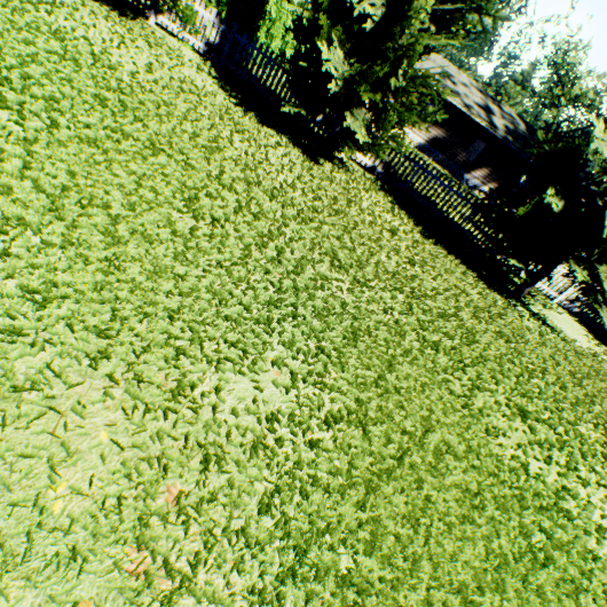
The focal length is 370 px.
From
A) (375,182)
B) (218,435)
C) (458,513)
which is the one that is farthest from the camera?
(375,182)

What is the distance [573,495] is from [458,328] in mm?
2900

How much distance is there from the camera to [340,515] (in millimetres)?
2711

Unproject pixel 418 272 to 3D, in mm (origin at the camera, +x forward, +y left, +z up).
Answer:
(7799, -2409, 651)

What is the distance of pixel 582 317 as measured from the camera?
14.4 meters

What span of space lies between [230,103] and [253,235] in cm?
662

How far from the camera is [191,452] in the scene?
7.97 ft

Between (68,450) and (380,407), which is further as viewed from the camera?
(380,407)

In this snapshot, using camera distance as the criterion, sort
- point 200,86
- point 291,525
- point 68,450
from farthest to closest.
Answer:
point 200,86 → point 291,525 → point 68,450

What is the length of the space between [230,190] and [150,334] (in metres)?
3.50

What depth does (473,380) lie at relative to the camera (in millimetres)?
5524

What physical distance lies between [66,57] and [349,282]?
602cm

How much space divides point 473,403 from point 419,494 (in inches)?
85.6

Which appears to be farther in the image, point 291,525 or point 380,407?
point 380,407

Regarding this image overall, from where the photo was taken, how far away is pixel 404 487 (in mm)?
3249

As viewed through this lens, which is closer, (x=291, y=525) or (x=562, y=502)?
(x=291, y=525)

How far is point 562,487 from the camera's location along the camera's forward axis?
15.6 ft

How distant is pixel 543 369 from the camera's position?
25.4 ft

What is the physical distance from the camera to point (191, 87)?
8898 millimetres

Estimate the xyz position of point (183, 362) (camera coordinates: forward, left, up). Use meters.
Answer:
(2.95, 0.98, -0.48)

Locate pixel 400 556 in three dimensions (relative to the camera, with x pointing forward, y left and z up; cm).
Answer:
(276, -73, -192)

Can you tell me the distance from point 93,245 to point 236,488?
2479mm

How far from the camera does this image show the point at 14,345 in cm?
231
